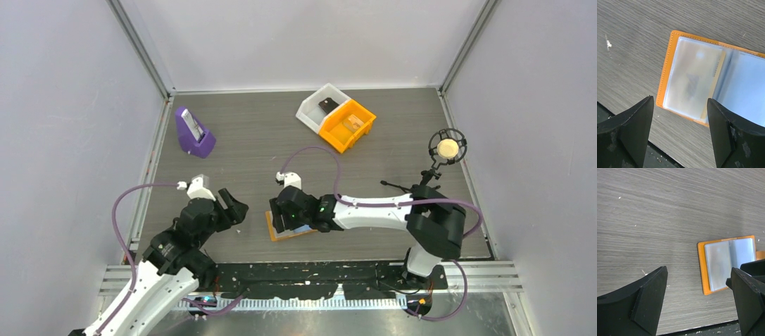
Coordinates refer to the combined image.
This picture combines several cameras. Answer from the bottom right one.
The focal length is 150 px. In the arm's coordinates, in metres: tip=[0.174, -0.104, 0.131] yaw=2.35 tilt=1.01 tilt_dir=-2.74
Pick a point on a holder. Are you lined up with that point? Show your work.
Holder: pixel (727, 262)
Where the gripper would land, going straight down: (661, 265)
Error right in the picture ≈ 0.139 m
Error up in the picture ≈ 0.002 m
Picture right, in the arm's axes = (cos(yaw), sin(yaw)) = (cos(2.35), sin(2.35)) = (-0.703, 0.711)
Picture up, in the arm's axes = (-sin(yaw), cos(yaw)) = (-0.711, -0.703)
Move = error right × picture right + error up × picture up = 0.139 × (-0.703, 0.711) + 0.002 × (-0.711, -0.703) = (-0.099, 0.097) m
New position = tip + move = (0.174, -0.104) + (-0.099, 0.097) = (0.075, -0.007) m
Length of the move = √((-0.099)² + 0.097²) = 0.139 m
Lined up (within 0.02 m)? 0.139 ≥ 0.02, so no
